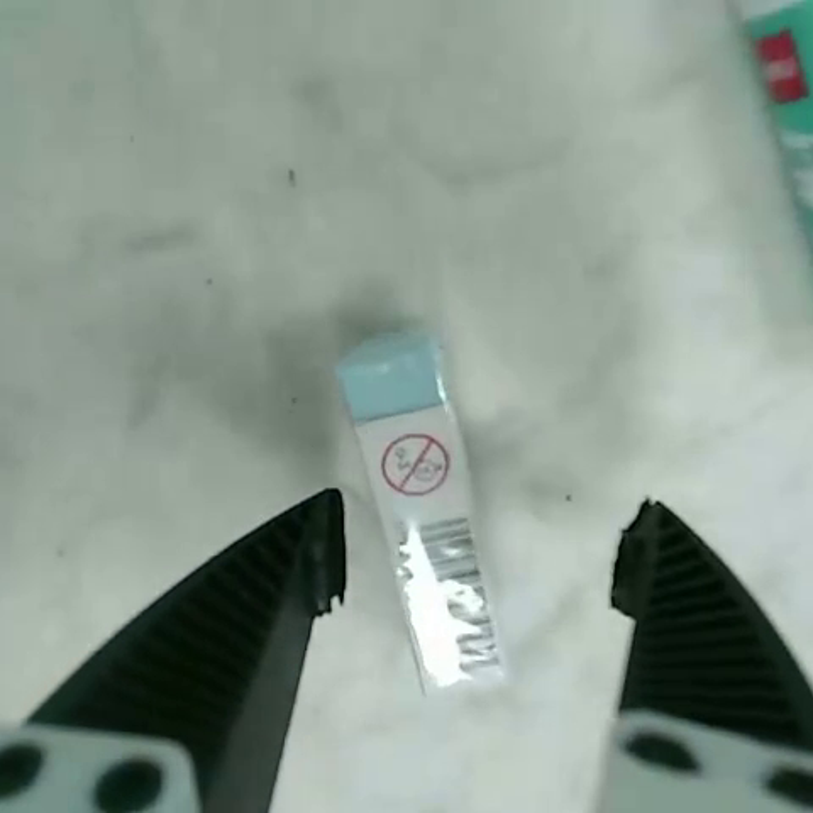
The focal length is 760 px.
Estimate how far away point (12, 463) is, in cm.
12.8
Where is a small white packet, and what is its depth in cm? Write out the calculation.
Location: (420, 510)
Endpoints: (383, 335), (460, 681)
Apparent size = sqrt((460 - 383)^2 + (681 - 335)^2) = 354 px
Real size: about 6.0 cm
Depth = focal length * real size / apparent size = 760 * 6.0 / 354 = 12.9 cm
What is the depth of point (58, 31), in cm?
10.6
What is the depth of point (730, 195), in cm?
11.5
